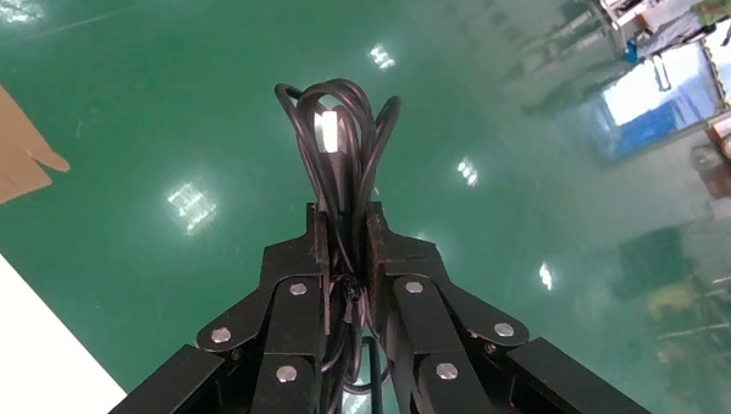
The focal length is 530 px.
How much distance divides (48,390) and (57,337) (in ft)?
0.15

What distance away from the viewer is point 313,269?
0.12 m

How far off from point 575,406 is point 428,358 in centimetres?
2.3

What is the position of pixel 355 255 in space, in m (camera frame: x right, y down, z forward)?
(-0.003, 0.014, 0.148)

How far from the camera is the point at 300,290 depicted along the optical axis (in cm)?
11.3

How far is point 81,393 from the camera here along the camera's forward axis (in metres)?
0.43

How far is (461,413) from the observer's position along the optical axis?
3.23 inches

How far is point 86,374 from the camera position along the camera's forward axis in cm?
44.1

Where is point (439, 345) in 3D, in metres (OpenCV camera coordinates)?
(0.013, 0.025, 0.097)

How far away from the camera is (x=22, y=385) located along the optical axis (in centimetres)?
40.2

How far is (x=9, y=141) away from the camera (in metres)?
0.49

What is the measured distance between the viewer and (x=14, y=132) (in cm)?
50.1

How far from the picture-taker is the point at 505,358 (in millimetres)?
98

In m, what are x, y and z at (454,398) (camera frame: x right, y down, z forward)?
(0.014, 0.030, 0.085)
